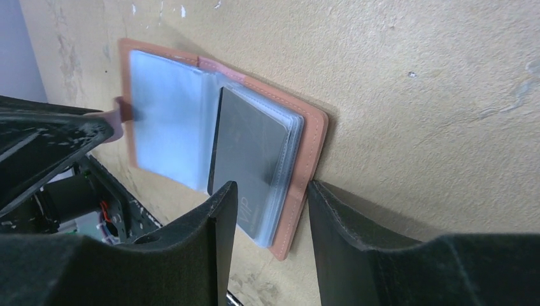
Input: Looking at this photo, is the spot at (x=228, y=241) farther from the camera than the spot at (x=241, y=119)? (Y/N)
Output: N
Input: I need to know which is nearer the camera, the spot at (x=285, y=39) or the spot at (x=419, y=59).
Output: spot at (x=419, y=59)
Input: Which is the more distant of the spot at (x=434, y=85) and the spot at (x=287, y=138)?
Output: spot at (x=287, y=138)
Input: How far is it from the spot at (x=434, y=85) over to the spot at (x=228, y=241)? Report lengths in millimetres. Roughly is fine.
Output: 102
Input: i need the depth for the spot at (x=463, y=113)
Report lengths in millimetres. Roughly is fine.
Output: 98
